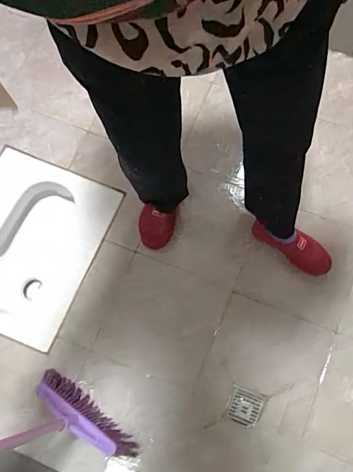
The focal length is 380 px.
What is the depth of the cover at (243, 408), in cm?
104.5
